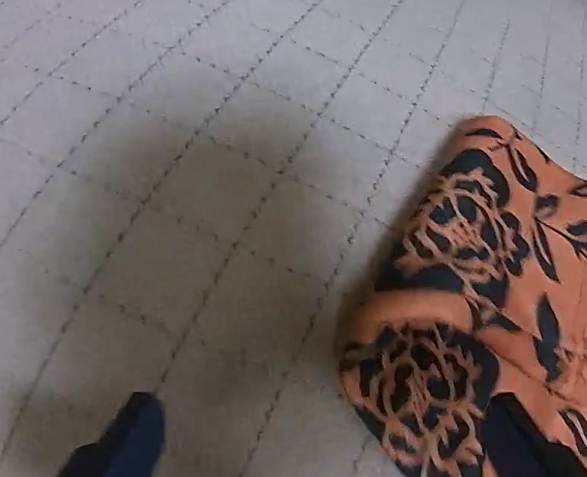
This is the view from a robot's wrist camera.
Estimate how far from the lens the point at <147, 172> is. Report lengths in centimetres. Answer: 14.6
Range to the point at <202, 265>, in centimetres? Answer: 13.9
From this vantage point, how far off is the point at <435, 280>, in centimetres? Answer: 14.8
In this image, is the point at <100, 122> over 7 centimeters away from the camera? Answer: yep
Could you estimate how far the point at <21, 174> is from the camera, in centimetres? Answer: 13.3
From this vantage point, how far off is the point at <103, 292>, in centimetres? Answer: 12.7
